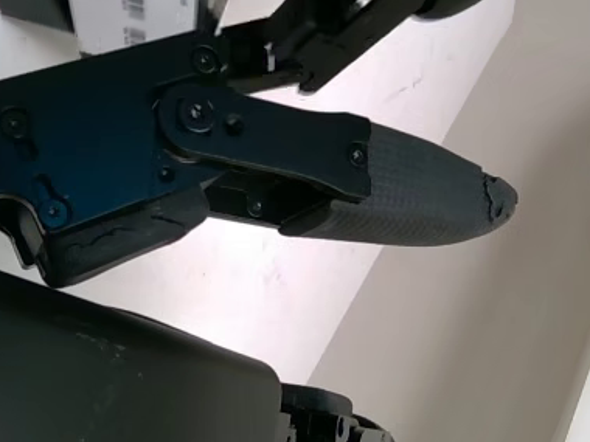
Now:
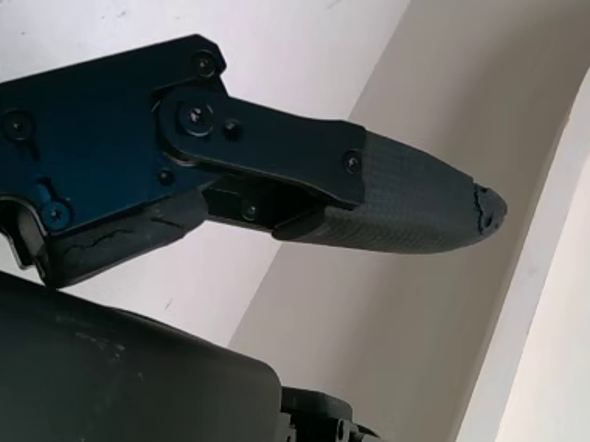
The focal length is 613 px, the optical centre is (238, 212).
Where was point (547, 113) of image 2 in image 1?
out of view
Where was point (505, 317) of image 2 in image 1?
[581, 425]
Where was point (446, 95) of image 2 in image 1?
[513, 177]
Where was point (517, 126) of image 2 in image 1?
out of view
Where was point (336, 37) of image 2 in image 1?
[396, 124]
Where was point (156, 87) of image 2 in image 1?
on the gripper
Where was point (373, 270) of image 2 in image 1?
[435, 361]
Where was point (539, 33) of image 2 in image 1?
out of view
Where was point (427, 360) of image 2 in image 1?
out of view
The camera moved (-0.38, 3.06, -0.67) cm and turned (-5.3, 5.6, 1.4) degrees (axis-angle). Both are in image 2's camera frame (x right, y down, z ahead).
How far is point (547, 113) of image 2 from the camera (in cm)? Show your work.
Same point in image 1: out of view, so can't triangulate
Depth ≈ 77.1 cm
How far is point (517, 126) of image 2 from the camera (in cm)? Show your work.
Same point in image 1: out of view, so can't triangulate
Depth ≈ 77.5 cm
